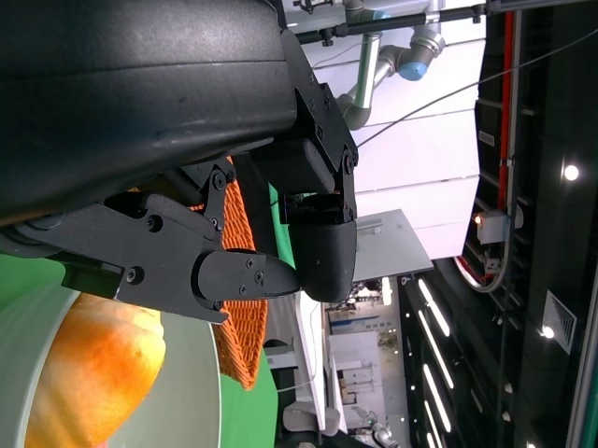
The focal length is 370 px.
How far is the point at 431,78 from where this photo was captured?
1.909 metres

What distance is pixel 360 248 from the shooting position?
1.585 m

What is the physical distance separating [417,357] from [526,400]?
1527 mm

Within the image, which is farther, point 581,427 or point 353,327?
point 353,327

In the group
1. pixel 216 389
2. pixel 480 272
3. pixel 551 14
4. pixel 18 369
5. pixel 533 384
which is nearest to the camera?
pixel 18 369

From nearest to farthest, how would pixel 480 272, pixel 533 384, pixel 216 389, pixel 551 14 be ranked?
pixel 216 389, pixel 551 14, pixel 533 384, pixel 480 272

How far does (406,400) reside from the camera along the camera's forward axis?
18.858 feet

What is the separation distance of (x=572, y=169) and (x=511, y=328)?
2468mm

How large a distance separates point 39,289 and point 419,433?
6799mm

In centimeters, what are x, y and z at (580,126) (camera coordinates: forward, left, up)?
(319.3, -244.5, 87.5)

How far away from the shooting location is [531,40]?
11.104ft

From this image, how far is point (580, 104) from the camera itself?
315.0cm

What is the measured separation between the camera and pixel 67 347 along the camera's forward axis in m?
0.146

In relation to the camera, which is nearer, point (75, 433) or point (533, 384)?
point (75, 433)

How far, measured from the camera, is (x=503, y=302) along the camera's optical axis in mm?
4907

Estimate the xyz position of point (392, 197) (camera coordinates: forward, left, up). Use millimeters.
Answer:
(2162, -518, 163)

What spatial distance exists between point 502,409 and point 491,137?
3814 millimetres

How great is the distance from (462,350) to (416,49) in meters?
5.252

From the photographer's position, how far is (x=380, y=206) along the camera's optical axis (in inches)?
87.07

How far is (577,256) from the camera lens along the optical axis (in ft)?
11.866

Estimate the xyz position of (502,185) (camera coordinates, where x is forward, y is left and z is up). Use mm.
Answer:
(4570, -2486, 502)

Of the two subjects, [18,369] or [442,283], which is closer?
[18,369]

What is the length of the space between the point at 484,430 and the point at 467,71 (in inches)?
237.33
